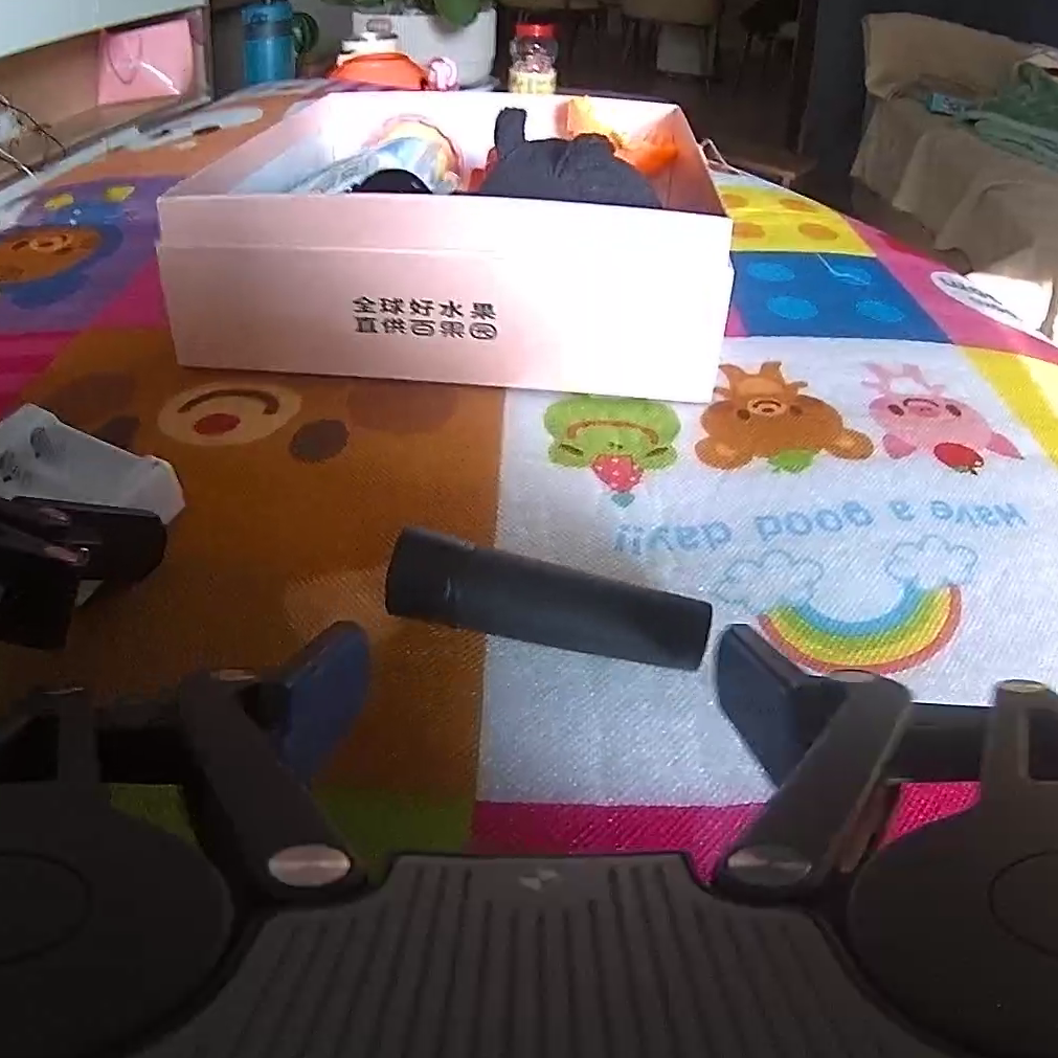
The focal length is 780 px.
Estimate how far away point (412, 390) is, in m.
0.266
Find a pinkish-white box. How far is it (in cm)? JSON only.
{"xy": [357, 285], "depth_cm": 25.0}
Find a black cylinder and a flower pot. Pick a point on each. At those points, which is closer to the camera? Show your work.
Black cylinder: pixel (455, 583), depth ~ 17.2 cm
Flower pot: pixel (426, 35), depth ~ 112.7 cm
Compare the depths: 17.2 < 112.7
Closer: black cylinder
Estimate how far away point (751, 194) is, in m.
0.451
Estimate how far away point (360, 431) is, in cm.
24.6
